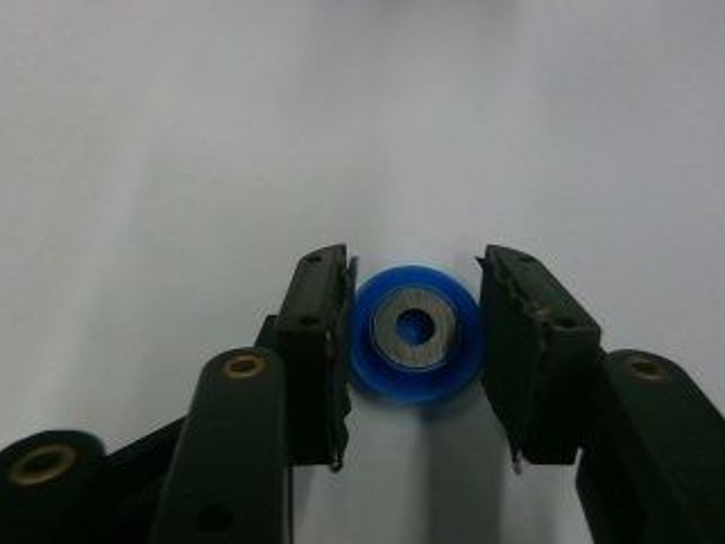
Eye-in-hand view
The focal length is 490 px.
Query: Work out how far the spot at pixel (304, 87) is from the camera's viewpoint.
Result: Depth: 0.141 m.
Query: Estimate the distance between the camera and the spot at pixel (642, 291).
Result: Looks like 0.115 m.
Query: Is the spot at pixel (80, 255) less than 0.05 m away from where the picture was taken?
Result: No
